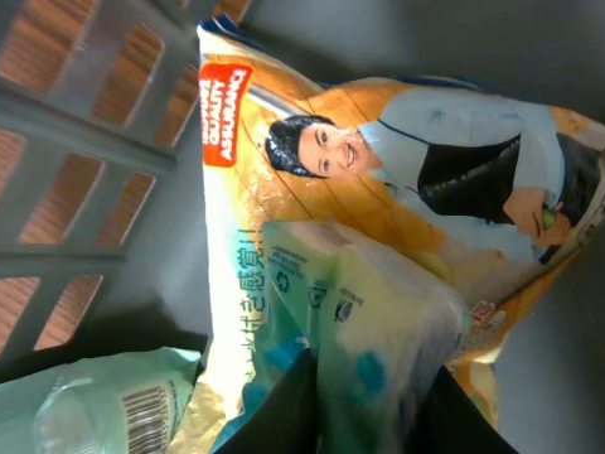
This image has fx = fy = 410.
<question>camera fixed. does the black barcode move left or right to get centred horizontally?
[a] right
[b] left</question>
<answer>a</answer>
<question>Seen in this image, does the gripper lie left or right of the teal packet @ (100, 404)?
[a] right
[b] left</question>
<answer>a</answer>
